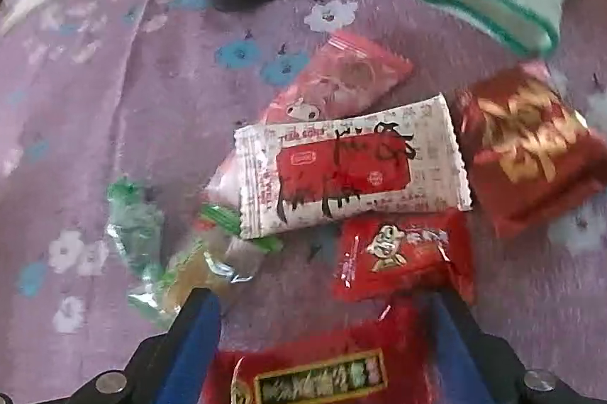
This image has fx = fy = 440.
Prompt: Is the small red packet wider than a width of 4 cm? Reply YES or NO.
Response: NO

Prompt: Identify the direction, left or right, in which the green sweet must move to be horizontally centred in the picture.
Response: right

Prompt: Going by the photo, to move the red-and-gold pouch to where the white-and-red wrapper is, would you go right or left?
Response: left

Prompt: which way would the small red packet have to go, left or right, to be in the middle of the frame horizontally?
Response: left

Prompt: To reach the green sweet, which way would the red candy bar need to slide across the image, right or left?
Response: left

Prompt: Which is it for the red candy bar to reach the green sweet: farther from the camera, or closer to it?
Response: farther

